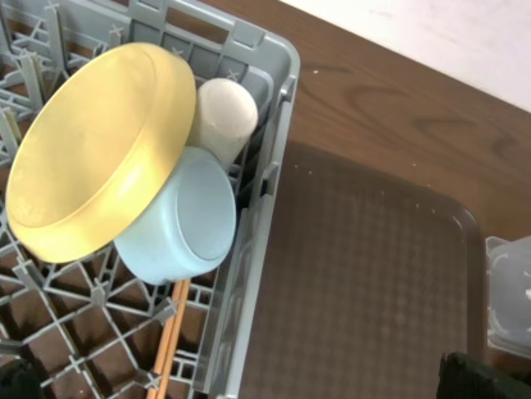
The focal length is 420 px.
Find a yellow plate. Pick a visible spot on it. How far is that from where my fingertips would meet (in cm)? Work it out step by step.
Where the fingertips would meet: at (229, 378), depth ≈ 9.5 cm
Yellow plate: at (104, 141), depth ≈ 27.4 cm
Ahead = object depth − fingertip depth = 27.4 − 9.5 = 17.9 cm
Right of the fingertips ≈ -8.4 cm
Down from the fingertips ≈ -9.3 cm
Straight-line distance = √(ahead² + right² + down²) = √(17.9² + (-8.4)² + (-9.3)²) = 21.9 cm
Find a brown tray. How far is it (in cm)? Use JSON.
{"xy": [368, 307], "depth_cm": 45.2}
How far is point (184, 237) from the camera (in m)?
0.304
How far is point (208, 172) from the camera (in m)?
0.329
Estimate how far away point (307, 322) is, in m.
0.425
